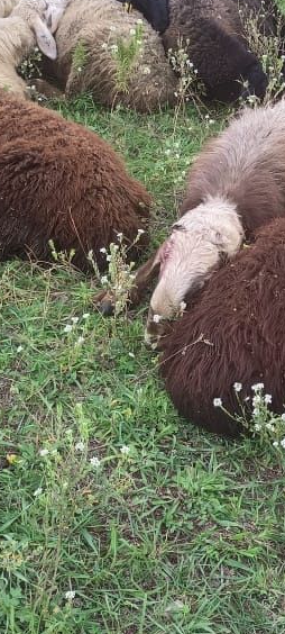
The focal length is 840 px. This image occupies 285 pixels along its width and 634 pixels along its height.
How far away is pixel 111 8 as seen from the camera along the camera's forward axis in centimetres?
660

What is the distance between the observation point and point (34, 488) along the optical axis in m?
3.30

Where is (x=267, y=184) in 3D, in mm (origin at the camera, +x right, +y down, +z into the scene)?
(635, -670, 4185)

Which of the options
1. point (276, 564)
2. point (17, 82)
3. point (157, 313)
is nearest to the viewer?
point (276, 564)

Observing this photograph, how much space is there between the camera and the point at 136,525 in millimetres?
3190

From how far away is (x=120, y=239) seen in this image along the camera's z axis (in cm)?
434

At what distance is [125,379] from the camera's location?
12.6 feet

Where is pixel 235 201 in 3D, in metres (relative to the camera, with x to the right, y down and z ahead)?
(0.46, -0.58, 4.15)

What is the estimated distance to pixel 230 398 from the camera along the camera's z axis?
3406mm

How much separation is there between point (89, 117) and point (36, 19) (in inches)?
33.1

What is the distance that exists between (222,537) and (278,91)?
3.51 meters

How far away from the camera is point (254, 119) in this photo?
15.3 ft

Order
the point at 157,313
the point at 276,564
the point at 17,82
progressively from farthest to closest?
the point at 17,82 > the point at 157,313 > the point at 276,564

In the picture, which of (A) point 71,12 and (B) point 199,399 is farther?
(A) point 71,12

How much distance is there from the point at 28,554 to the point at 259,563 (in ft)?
2.70

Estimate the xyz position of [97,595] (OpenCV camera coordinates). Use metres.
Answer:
(-0.15, 0.95, 2.96)

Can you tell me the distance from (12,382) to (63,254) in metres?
0.85

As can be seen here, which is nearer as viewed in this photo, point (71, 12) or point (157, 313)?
point (157, 313)

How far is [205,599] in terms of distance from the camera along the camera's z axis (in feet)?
9.61

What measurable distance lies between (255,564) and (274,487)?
37cm

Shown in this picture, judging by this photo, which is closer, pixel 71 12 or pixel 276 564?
pixel 276 564

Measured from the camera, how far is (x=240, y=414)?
342 centimetres

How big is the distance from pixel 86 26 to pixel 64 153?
247 cm
